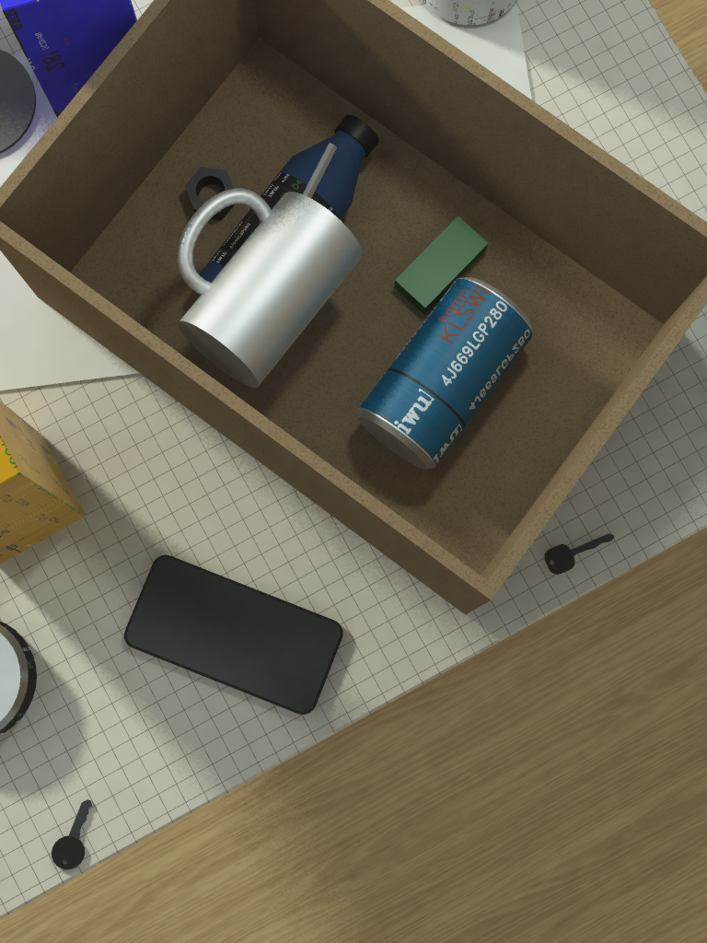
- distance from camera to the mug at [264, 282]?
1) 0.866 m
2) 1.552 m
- 1) 0.866 m
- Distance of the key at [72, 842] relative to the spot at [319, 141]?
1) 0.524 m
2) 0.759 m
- 1) 0.524 m
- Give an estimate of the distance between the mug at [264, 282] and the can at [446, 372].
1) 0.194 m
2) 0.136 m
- 2) 0.136 m
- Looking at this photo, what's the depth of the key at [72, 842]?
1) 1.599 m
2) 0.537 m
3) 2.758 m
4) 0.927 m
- 4) 0.927 m
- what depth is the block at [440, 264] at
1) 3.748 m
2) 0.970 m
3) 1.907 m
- 2) 0.970 m
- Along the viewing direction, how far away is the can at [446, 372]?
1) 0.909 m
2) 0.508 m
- 1) 0.909 m
